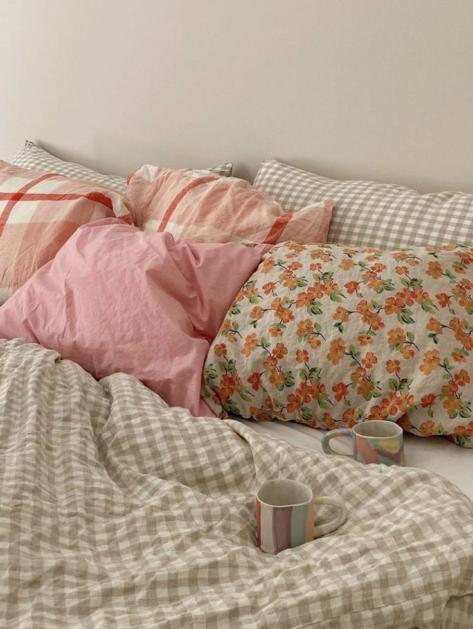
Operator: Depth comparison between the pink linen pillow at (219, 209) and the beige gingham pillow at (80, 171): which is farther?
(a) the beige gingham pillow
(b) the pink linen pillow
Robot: a
